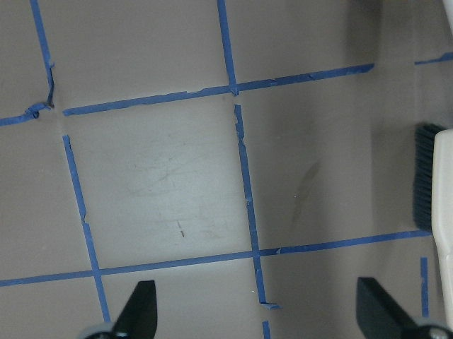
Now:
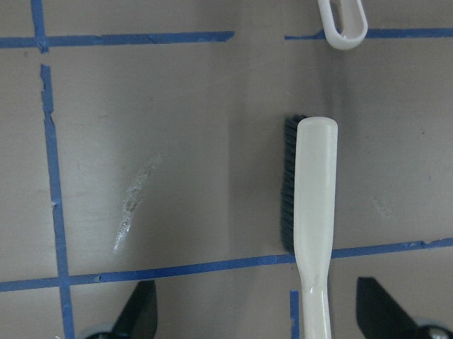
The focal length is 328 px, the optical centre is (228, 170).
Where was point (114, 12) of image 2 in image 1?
[284, 60]
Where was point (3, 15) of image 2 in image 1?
[208, 73]
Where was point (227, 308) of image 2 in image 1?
[372, 271]
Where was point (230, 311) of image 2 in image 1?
[374, 272]
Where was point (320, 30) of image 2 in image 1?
[444, 53]
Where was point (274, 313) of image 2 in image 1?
[408, 274]
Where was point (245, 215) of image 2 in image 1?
[384, 201]
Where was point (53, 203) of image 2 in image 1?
[247, 200]
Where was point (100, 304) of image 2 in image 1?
[280, 269]
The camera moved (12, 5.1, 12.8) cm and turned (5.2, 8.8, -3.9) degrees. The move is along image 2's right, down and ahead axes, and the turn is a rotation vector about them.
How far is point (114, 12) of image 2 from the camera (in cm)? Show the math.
Match in image 1: (284, 60)
Lens distortion: small
With the camera's turn undone = (284, 60) rotated by (-5.2, -8.8, 3.9) degrees = (238, 96)
Disparity in x = 238 − 114 = 124 px
Pixels from centre = 238 − 228 = 10 px
Depth = (focal length × move right − pixels from centre × move ahead) / disparity = (328 × 12 − 10 × 12.8) / 124 = (3936 − 128) / 124 = 3808 / 124 = 30.7 cm
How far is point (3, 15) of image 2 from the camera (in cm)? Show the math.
Match in image 1: (208, 73)
Lens distortion: small
With the camera's turn undone = (208, 73) rotated by (-5.2, -8.8, 3.9) degrees = (163, 100)
Disparity in x = 163 − 3 = 160 px
Pixels from centre = 163 − 228 = -65 px
Depth = (focal length × move right − pixels from centre × move ahead) / disparity = (328 × 12 − (-65) × 12.8) / 160 = (3936 − (-832)) / 160 = 4768 / 160 = 29.8 cm
